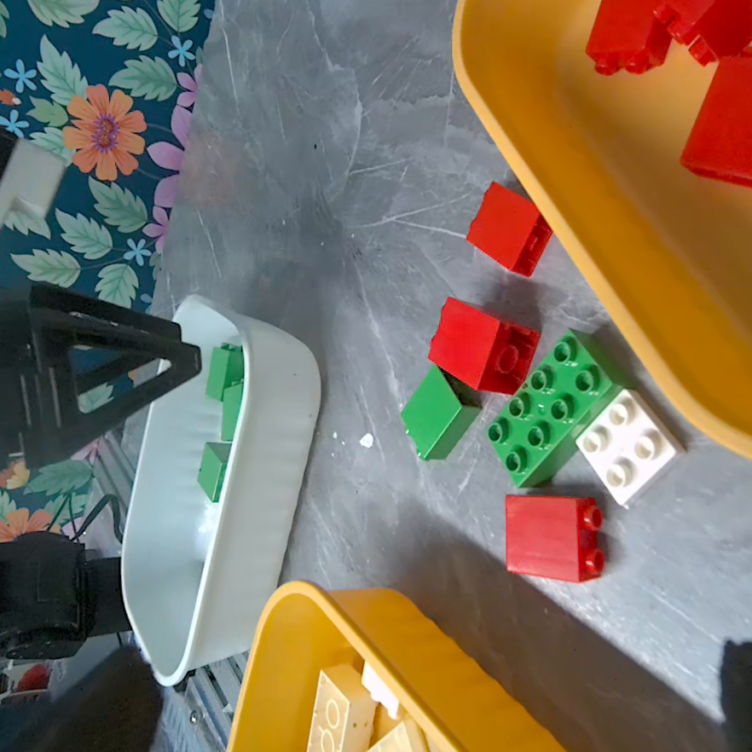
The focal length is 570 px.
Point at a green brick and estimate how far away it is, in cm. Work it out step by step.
Location: (573, 386)
Endpoints: (507, 470), (601, 350)
Apparent size = √((601 − 507)² + (470 − 350)²) = 152 px
Actual size ≈ 6.6 cm
Distance = focal length × actual size / apparent size = 570 × 6.6 / 152 = 24.8 cm
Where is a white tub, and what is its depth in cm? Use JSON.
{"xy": [215, 549], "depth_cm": 36.2}
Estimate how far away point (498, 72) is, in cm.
25.9
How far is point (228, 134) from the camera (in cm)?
61.7
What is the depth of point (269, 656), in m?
0.313
